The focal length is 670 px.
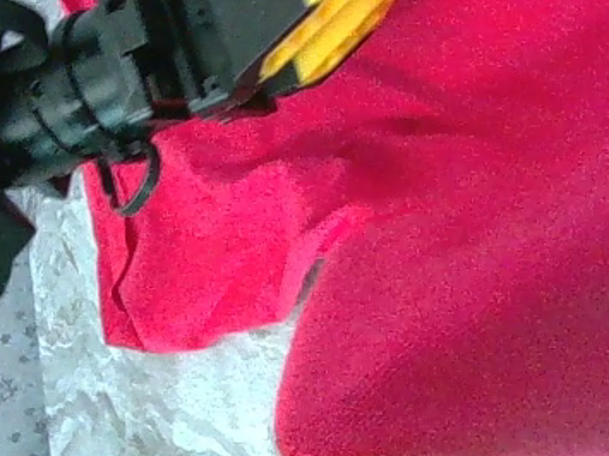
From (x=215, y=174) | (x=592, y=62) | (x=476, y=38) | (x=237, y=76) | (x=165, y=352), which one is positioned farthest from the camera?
(x=165, y=352)

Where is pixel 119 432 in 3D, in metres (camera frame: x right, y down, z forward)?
(-0.166, 0.184, 0.596)

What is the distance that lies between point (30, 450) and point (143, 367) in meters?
0.332

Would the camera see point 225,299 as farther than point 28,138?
Yes

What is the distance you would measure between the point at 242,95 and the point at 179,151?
227mm

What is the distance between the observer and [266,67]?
9.28 inches

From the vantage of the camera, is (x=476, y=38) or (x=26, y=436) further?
(x=26, y=436)

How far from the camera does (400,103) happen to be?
330 millimetres

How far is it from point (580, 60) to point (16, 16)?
22.2 centimetres

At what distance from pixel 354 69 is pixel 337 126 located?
0.031 meters

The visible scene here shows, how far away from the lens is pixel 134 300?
506 mm

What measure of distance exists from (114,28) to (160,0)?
0.020 meters

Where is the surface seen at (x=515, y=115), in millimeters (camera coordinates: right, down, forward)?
(90, -48, 285)

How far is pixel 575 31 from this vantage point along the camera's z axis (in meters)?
0.265

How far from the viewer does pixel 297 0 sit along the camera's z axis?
0.710 feet

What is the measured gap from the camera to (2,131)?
27.8 cm

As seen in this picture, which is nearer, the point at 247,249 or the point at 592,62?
the point at 592,62

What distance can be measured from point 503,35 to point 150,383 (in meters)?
0.396

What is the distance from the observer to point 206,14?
233 millimetres

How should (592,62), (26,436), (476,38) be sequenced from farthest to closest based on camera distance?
(26,436) > (476,38) > (592,62)

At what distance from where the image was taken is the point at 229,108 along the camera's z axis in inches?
9.71

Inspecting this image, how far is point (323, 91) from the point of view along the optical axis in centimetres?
36.7

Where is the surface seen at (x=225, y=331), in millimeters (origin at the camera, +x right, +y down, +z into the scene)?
(-53, 70, 451)
